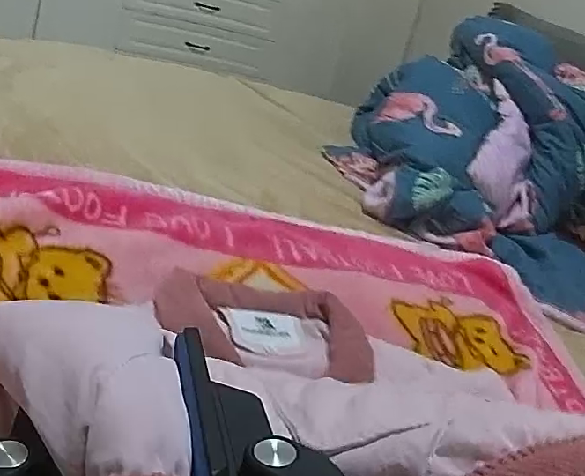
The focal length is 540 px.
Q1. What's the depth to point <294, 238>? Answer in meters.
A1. It's 0.796m away.

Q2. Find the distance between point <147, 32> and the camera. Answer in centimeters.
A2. 238.5cm, roughly.

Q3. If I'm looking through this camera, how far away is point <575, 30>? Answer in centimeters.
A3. 192.9cm.

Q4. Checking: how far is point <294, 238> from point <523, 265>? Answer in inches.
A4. Roughly 20.3in.

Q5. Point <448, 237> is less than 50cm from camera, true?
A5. no

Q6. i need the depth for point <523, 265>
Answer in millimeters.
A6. I'd estimate 1014mm.

